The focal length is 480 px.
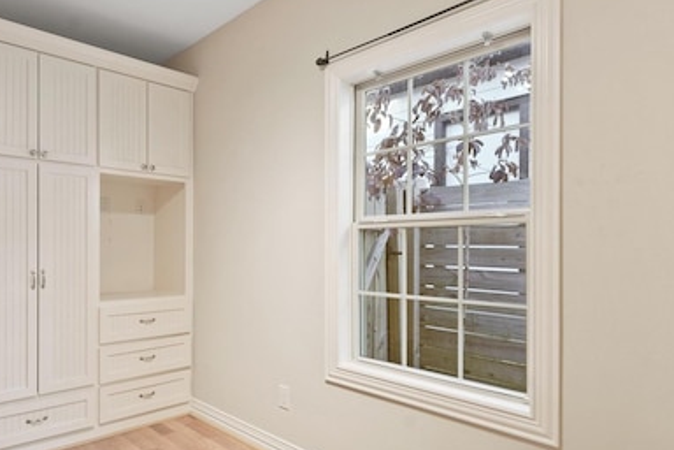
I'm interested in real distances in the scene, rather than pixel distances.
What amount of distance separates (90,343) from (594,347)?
2.60 meters

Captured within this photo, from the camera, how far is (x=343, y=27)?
2519mm

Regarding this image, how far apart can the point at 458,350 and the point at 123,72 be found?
2585 millimetres

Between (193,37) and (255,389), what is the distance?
8.00ft

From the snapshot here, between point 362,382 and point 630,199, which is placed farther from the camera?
point 362,382

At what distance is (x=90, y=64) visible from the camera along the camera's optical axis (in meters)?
2.81

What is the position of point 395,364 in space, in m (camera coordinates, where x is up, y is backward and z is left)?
(-0.69, -2.43, -0.27)

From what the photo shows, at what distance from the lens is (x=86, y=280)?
109 inches

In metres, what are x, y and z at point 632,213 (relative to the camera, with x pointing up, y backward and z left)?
(0.03, -1.73, -0.92)

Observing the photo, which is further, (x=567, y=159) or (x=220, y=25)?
(x=220, y=25)

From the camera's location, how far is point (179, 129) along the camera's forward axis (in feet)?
10.9

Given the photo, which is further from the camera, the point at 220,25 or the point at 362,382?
the point at 220,25

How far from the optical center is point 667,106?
5.54 ft

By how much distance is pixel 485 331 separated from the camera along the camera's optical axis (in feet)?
7.11

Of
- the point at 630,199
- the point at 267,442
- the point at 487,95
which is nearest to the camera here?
the point at 630,199

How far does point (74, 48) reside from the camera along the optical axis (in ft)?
8.90

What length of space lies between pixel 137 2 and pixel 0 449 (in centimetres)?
271

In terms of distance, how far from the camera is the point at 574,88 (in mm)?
1853

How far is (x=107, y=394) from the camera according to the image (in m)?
2.84

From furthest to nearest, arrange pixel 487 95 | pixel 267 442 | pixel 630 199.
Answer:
pixel 267 442 > pixel 487 95 > pixel 630 199

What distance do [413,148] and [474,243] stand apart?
1.75 feet

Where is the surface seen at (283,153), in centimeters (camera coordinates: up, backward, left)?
(41, -278, 33)

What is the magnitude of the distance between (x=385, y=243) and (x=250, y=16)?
1675 millimetres
